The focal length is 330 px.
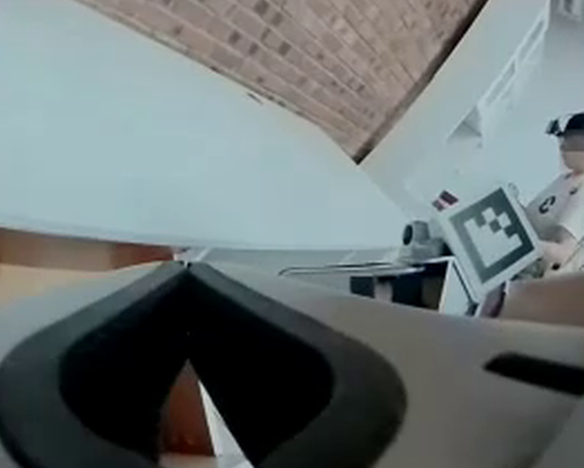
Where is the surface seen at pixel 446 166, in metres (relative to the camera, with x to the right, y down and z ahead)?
(1.034, -0.390, 2.258)

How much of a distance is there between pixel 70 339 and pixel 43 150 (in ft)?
0.821

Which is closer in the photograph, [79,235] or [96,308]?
[96,308]

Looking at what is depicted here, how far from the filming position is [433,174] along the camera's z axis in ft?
7.419

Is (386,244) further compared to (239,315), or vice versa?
(386,244)

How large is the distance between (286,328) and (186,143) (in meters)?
0.419

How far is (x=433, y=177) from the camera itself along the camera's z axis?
226.3 centimetres

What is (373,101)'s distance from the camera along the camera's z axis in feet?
5.182

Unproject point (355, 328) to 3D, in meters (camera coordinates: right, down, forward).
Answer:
(0.015, 0.022, 0.086)

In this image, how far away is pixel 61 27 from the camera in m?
0.378

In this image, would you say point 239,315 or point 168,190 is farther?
point 168,190

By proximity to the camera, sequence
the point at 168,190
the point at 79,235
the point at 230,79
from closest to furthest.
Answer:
the point at 79,235 < the point at 168,190 < the point at 230,79

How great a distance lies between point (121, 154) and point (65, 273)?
0.241 meters

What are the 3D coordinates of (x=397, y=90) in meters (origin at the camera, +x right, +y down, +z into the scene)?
(0.572, -0.687, 1.653)

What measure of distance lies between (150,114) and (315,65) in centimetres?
88.0

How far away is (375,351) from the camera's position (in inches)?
3.10

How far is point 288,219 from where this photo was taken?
0.527m

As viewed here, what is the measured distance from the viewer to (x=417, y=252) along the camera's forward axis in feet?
0.932

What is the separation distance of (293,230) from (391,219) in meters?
0.604

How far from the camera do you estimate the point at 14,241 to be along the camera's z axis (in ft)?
1.017

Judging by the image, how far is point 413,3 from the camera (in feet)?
3.929

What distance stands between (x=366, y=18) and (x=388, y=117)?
0.766 meters

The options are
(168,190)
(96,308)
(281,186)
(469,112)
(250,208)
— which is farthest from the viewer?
(469,112)
